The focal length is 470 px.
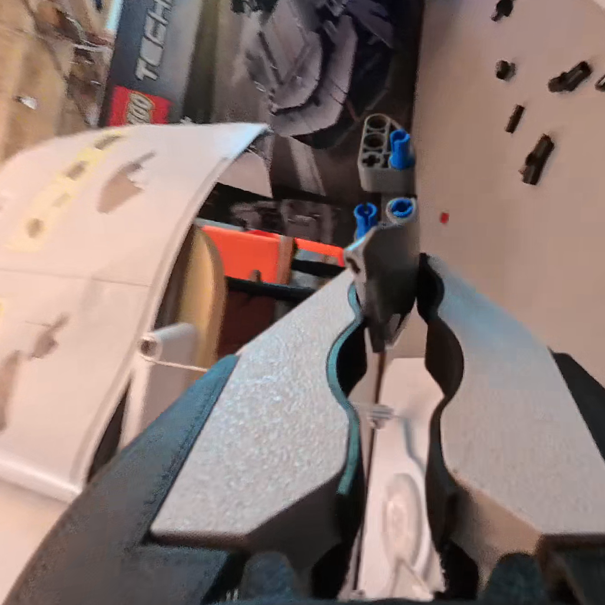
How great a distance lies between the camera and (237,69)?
0.441 metres

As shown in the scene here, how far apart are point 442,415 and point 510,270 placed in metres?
0.201

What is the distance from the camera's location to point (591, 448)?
0.218 ft

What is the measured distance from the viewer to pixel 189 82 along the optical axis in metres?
0.433

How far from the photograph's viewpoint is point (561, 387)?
7.8 cm

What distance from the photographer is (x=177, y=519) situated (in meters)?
0.069

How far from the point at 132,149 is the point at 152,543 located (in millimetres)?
323

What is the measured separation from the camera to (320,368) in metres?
0.092

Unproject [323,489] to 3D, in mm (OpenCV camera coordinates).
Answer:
(4, 27, 69)

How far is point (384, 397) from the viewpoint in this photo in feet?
1.319

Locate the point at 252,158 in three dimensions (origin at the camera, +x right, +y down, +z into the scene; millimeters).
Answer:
(-28, -97, 334)

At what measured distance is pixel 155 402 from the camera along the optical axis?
0.809 feet

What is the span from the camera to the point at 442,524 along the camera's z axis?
0.071m

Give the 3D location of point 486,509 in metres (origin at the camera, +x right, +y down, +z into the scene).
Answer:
(0.026, 0.029, 0.062)
